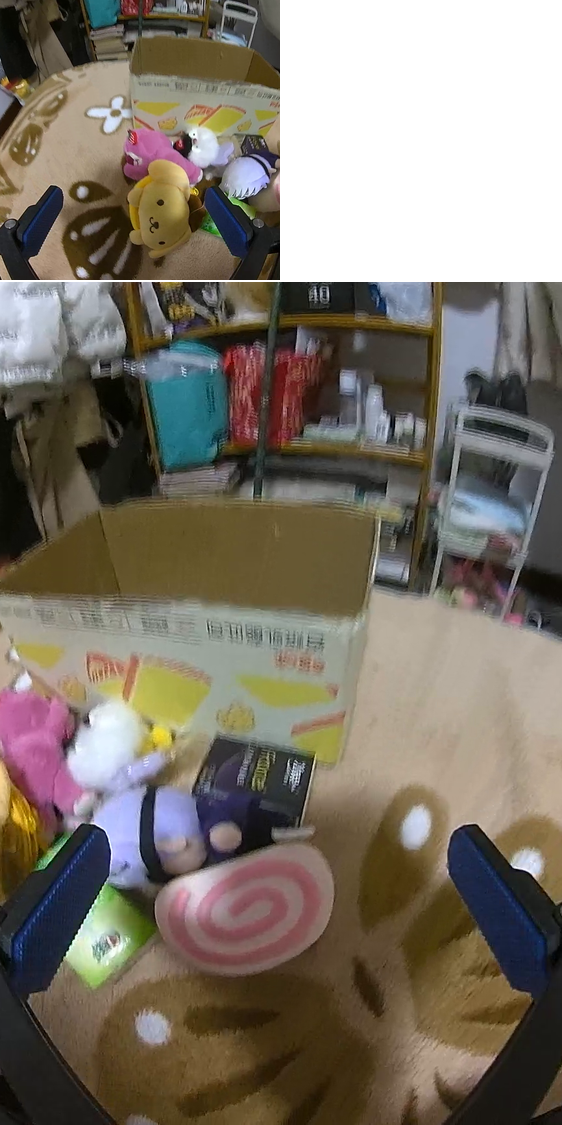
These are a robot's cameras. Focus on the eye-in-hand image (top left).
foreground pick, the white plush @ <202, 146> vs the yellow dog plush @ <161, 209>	yellow dog plush
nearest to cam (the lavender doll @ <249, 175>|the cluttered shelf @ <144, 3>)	lavender doll
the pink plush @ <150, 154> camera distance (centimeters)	21.3
